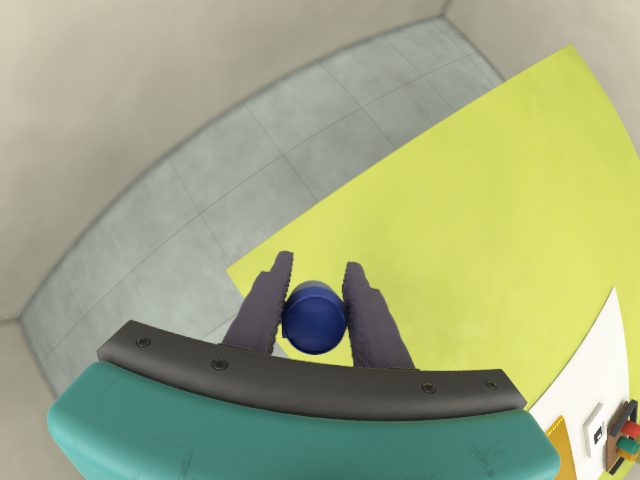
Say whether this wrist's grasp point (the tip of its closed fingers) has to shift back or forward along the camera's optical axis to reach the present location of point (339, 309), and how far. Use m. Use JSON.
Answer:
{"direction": "back", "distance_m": 0.063}

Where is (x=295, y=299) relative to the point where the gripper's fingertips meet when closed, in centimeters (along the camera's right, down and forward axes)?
(-1.2, 0.9, -5.7)

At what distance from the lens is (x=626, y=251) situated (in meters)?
0.386

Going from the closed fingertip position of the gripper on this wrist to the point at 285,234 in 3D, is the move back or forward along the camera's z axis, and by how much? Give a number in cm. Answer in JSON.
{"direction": "forward", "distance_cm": 13.9}

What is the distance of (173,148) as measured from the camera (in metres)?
1.075

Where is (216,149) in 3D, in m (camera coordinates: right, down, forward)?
(-0.443, -0.388, 1.089)

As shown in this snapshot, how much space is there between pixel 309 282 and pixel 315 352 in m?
0.062

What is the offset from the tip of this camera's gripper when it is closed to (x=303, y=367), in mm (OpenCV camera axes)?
(-3, 12, -136)

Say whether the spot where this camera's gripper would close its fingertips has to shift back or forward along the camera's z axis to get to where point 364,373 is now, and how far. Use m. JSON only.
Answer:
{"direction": "back", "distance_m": 0.135}

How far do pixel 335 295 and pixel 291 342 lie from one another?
0.037 metres

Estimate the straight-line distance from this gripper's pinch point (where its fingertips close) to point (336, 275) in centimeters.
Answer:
14.1

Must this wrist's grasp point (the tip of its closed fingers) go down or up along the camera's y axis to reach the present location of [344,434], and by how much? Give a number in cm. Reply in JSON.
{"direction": "down", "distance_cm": 1.8}

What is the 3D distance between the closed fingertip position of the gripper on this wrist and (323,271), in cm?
13.9

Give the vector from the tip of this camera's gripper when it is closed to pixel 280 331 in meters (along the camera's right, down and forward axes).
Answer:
(-0.049, 0.092, 0.128)

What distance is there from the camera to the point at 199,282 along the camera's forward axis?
1.041 m

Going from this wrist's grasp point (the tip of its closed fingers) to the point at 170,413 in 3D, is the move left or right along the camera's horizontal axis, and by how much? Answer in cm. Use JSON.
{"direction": "left", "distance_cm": 3.0}

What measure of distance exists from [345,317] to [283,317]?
0.035 metres

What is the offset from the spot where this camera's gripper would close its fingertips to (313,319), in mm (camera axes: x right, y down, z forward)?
(-2, 19, -62)

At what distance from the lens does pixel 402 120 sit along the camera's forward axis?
3.758ft

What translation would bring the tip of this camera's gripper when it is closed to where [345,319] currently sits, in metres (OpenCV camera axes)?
(0.016, 0.021, -0.057)
